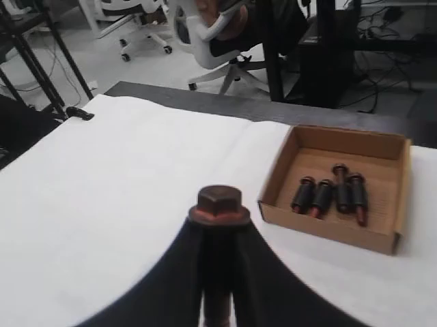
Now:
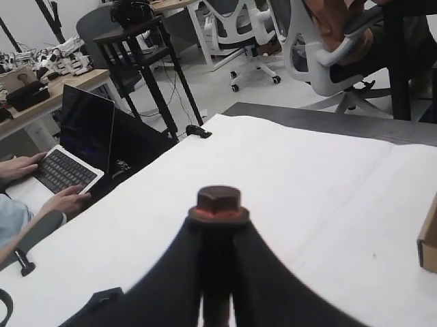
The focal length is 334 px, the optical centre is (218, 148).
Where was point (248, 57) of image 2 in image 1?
[137, 25]
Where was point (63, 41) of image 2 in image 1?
out of view
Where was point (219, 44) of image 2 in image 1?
[103, 10]
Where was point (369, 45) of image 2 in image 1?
[245, 22]
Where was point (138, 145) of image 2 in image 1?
[14, 127]
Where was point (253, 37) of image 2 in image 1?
[139, 5]
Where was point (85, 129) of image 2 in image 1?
out of view
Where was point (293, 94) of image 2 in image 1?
[185, 65]
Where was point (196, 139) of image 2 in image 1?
[78, 121]
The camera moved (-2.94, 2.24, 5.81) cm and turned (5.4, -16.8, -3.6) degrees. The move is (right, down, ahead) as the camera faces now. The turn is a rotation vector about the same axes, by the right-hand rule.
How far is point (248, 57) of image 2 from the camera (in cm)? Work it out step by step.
Same point in image 1: (137, 25)
Lens distortion: small
With the camera's turn undone = (137, 25) rotated by (-5.4, 16.8, 3.6) degrees = (244, 61)
Disparity in x = 244 - 248 = -4 px, too small to triangulate
Estimated depth ≈ 349.7 cm
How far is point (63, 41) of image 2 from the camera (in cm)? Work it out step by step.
Same point in image 1: out of view, so can't triangulate
Estimated depth ≈ 192.3 cm
